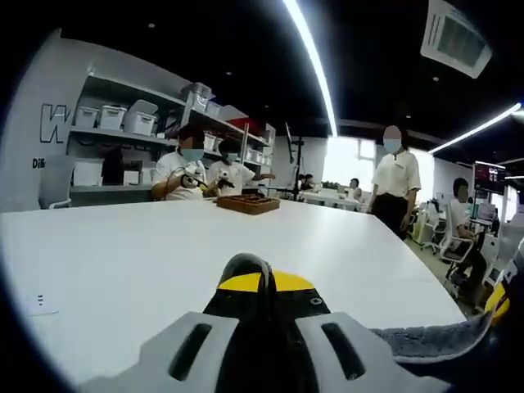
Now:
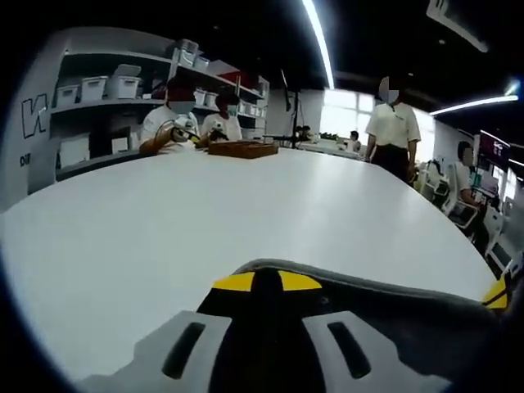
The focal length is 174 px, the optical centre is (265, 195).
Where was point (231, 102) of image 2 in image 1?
[238, 151]
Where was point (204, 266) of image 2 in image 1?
hidden
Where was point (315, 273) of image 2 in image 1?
hidden
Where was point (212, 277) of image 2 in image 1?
hidden
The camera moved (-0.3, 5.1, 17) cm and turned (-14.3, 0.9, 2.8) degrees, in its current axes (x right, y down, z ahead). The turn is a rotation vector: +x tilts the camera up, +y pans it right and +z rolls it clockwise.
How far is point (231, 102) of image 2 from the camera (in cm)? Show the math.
Same point in image 1: (238, 151)
Lens distortion: too large to triangulate
Estimated depth ≈ 166.4 cm
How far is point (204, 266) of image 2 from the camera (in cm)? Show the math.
Same point in image 1: hidden, so can't triangulate
Estimated depth ≈ 13.9 cm
